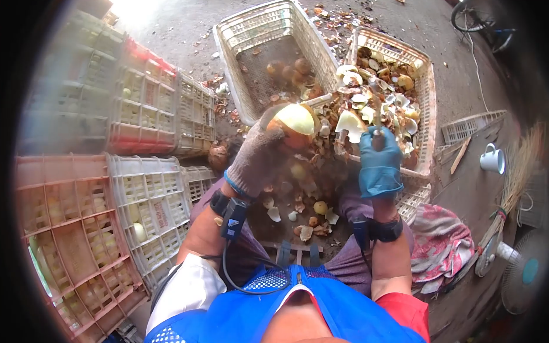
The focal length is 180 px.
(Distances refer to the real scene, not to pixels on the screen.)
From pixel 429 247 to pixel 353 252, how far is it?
0.883 feet

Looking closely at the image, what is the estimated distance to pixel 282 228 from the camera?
78.2 cm

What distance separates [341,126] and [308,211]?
0.496 metres

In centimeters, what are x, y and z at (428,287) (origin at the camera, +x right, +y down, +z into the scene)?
(51.3, 39.3, 33.7)

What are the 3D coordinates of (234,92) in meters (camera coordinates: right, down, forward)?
(-0.129, -0.250, 0.524)

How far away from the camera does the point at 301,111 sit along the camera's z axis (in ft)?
0.827

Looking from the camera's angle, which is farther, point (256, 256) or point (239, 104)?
point (239, 104)

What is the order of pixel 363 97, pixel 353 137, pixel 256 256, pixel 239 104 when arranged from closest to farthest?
pixel 353 137
pixel 256 256
pixel 363 97
pixel 239 104

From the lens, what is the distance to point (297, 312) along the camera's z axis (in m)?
0.179

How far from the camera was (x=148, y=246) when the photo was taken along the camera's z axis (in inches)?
13.04

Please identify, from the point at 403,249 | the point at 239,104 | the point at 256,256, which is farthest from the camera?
the point at 239,104

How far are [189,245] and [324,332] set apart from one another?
26.7 cm

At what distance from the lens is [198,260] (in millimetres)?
246

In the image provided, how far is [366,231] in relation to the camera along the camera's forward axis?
0.281 m

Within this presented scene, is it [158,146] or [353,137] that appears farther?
[158,146]

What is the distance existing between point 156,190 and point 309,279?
1.434 ft

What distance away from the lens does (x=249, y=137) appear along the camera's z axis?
282 millimetres

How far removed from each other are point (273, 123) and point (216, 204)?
163 millimetres

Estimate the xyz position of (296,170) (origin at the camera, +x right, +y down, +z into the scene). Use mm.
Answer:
(79, -6, 660)

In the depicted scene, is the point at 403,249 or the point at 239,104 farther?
the point at 239,104

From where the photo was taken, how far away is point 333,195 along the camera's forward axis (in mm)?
732

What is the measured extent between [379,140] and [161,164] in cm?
53.9

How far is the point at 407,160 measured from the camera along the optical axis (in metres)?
0.531
